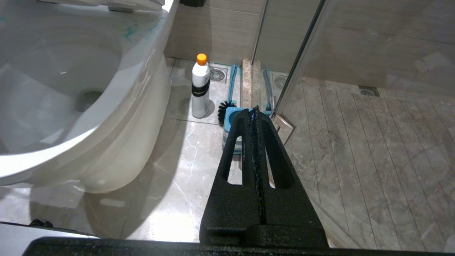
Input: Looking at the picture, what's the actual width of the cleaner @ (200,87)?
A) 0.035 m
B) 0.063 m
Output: B
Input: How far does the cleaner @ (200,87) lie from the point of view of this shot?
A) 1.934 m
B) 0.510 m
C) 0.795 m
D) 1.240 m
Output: C
